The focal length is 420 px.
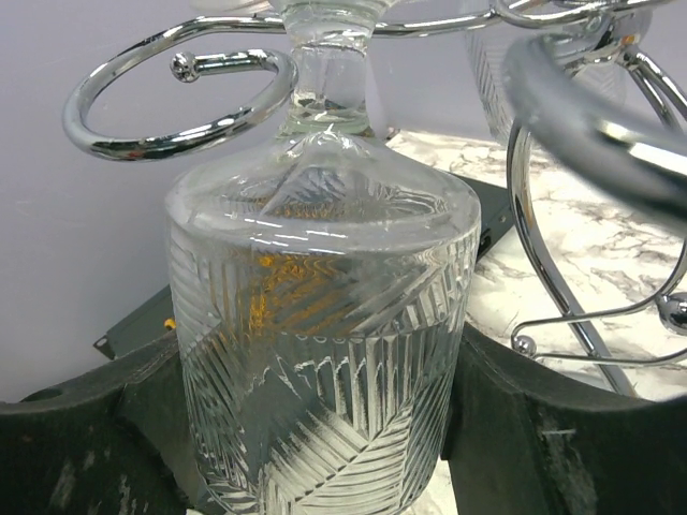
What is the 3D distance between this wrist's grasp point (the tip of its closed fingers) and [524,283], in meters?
0.342

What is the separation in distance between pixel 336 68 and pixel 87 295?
0.582m

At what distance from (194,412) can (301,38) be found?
80 millimetres

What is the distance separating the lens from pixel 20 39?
1.397 feet

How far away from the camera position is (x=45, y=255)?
1.642 ft

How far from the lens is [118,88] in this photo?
1.624ft

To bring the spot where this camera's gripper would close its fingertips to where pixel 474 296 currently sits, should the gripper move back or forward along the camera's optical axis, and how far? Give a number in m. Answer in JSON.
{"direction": "forward", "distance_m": 0.293}

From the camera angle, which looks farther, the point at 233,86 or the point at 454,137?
the point at 454,137

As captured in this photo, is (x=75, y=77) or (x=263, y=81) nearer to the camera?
(x=75, y=77)

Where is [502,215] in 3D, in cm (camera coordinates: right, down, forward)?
(17.2, -5.0, 46.3)

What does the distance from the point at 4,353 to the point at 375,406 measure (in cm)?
60.9

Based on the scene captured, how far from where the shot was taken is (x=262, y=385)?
0.076 meters

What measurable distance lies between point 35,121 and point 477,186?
49.9 centimetres

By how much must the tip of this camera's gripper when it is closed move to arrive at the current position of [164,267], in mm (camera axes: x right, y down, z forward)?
(-256, -9, 454)

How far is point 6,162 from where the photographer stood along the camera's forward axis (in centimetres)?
44.9

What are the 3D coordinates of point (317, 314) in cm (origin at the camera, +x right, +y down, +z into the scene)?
(-0.5, 0.9, 7.0)

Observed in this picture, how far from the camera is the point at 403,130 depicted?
2.472 ft

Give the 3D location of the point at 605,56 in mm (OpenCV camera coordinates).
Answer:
(67, -53, 107)

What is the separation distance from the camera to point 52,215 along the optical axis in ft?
1.614

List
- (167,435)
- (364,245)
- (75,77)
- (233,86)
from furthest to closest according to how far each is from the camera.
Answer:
(233,86), (75,77), (167,435), (364,245)

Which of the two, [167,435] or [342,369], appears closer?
[342,369]

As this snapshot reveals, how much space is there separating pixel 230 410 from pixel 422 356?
3.9 centimetres

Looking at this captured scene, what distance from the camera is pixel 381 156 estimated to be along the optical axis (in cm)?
8.3

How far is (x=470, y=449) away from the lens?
10.2 centimetres

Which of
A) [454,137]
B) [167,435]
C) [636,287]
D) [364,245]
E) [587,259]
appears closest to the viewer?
[364,245]

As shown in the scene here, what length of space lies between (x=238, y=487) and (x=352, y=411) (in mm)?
33

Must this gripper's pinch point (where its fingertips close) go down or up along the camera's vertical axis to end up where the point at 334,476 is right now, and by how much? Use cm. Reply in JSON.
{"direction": "down", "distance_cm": 2.4}
